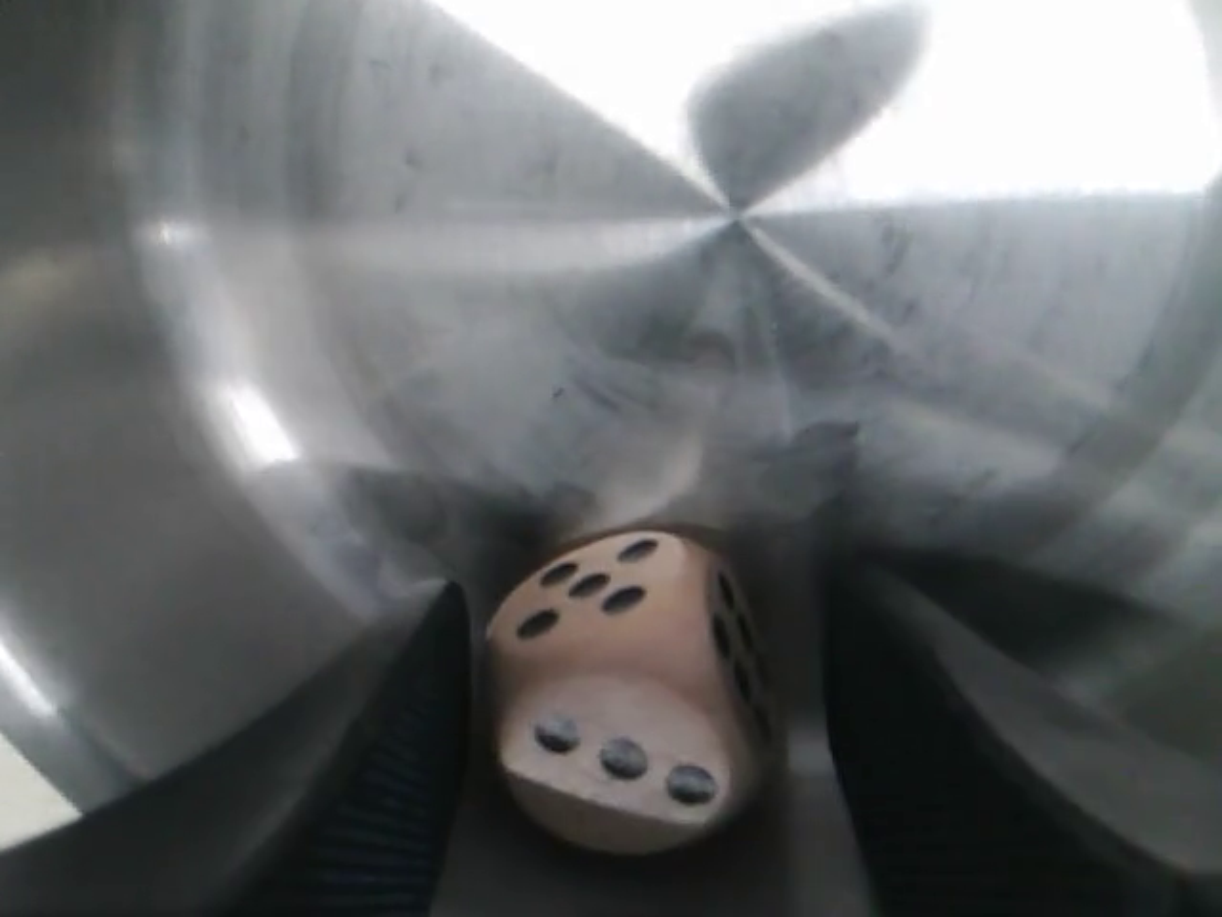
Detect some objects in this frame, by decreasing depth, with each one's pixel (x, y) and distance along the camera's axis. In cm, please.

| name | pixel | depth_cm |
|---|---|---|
| metal bowl | [317, 319] | 12.4 |
| wooden die | [636, 713] | 10.2 |

